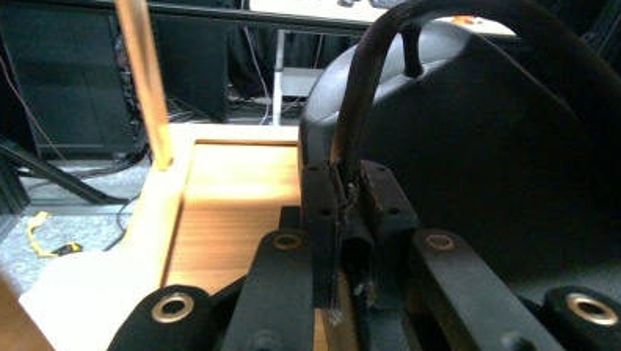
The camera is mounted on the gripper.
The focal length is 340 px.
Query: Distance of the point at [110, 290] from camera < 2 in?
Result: no
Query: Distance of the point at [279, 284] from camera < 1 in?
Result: no
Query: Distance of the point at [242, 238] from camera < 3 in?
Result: no
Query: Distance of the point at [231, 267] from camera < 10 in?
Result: yes
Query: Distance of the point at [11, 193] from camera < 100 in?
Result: yes
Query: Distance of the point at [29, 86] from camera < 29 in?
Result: no
